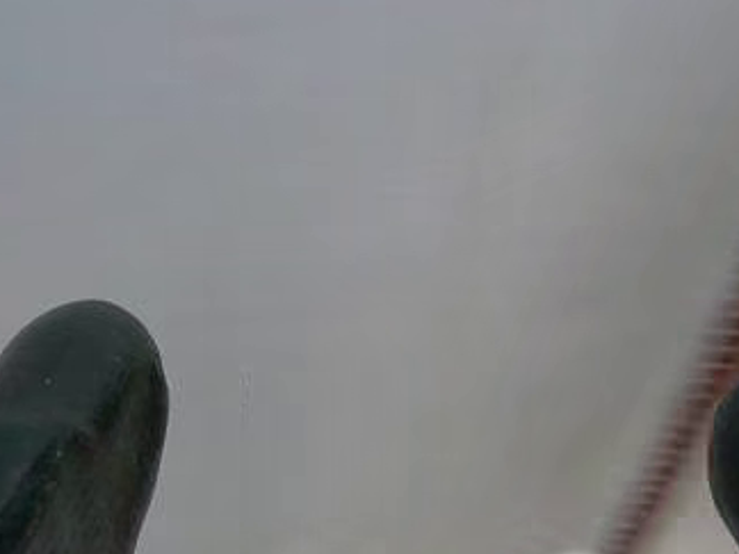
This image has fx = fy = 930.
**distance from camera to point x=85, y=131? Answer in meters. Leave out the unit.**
0.478

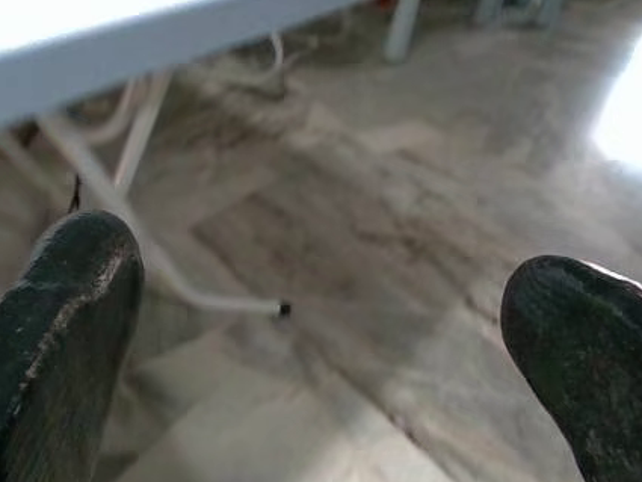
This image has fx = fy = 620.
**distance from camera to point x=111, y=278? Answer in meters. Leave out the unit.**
0.083

